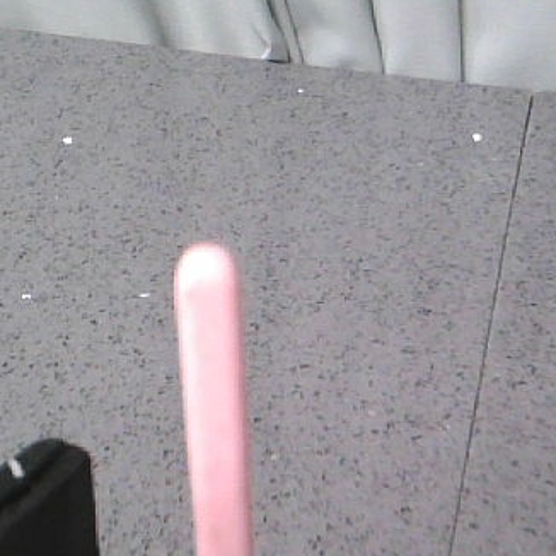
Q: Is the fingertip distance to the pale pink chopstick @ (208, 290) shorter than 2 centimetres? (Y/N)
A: N.
